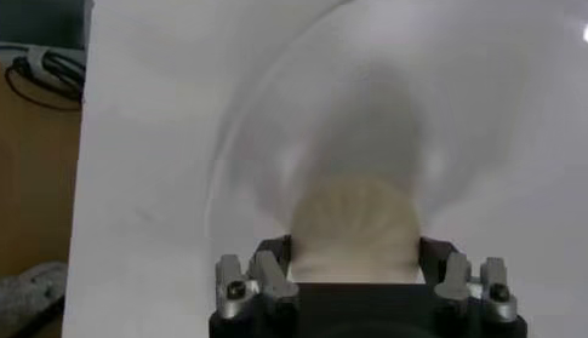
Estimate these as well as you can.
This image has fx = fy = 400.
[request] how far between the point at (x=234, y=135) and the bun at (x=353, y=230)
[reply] 0.089 meters.
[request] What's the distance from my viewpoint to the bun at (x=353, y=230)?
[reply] 0.228 meters.
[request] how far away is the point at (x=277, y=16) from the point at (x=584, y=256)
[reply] 0.255 meters.
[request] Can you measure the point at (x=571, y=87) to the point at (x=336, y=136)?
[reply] 0.153 meters.
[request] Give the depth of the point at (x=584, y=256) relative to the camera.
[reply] 0.245 meters.
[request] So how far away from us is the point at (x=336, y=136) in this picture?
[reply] 0.245 meters.
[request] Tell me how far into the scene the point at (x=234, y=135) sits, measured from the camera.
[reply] 0.238 meters.
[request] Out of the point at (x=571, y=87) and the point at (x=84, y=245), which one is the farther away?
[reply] The point at (x=84, y=245).
